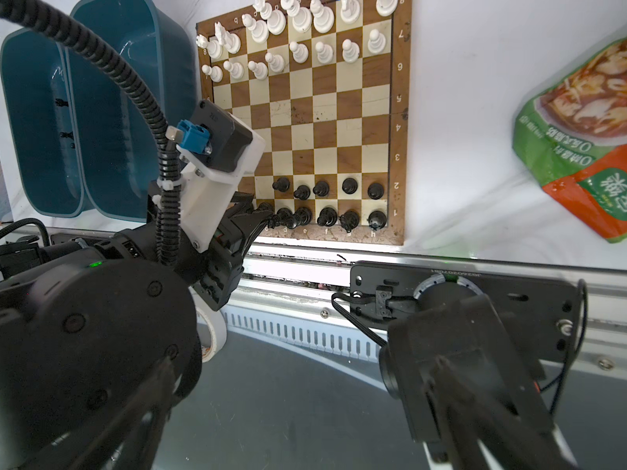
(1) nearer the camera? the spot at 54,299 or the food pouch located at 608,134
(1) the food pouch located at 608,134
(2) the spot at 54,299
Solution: (2) the spot at 54,299
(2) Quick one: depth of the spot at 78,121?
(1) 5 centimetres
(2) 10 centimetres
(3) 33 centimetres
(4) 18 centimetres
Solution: (3) 33 centimetres
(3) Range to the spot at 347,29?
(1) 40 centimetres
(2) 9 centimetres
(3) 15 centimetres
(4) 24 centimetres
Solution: (4) 24 centimetres
